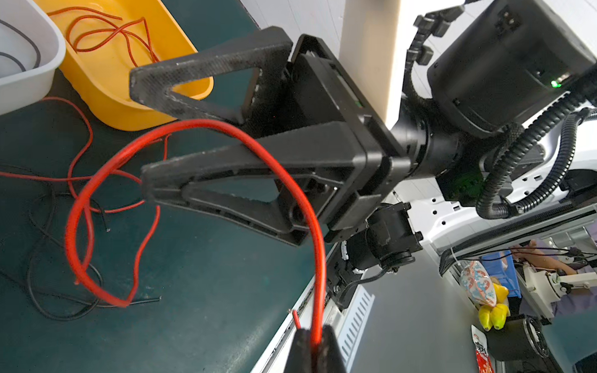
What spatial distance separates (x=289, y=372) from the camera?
0.073m

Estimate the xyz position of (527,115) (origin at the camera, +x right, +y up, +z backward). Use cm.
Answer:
(12.9, 3.8, -15.4)

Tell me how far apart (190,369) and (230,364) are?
4.6 cm

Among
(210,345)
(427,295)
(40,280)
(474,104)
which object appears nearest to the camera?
(474,104)

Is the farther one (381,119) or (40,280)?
(40,280)

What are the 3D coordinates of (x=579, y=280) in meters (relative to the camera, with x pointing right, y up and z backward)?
(1.059, -0.331, -1.020)

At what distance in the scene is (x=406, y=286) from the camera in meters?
0.609

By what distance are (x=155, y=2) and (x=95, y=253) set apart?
13.64 inches

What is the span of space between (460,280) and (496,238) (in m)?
0.172

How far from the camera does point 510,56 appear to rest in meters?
0.136

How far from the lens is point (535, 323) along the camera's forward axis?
0.691m

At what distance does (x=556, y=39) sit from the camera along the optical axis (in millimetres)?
125

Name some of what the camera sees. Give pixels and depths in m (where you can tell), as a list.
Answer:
- red cable (69, 230)
- yellow bin (120, 114): 0.336 m
- thin black cable (59, 318)

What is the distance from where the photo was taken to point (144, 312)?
11.79 inches

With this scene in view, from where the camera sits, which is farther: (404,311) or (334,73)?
(404,311)

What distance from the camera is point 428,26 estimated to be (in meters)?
0.132

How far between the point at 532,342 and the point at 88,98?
0.964 meters

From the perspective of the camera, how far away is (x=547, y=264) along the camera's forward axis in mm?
1055
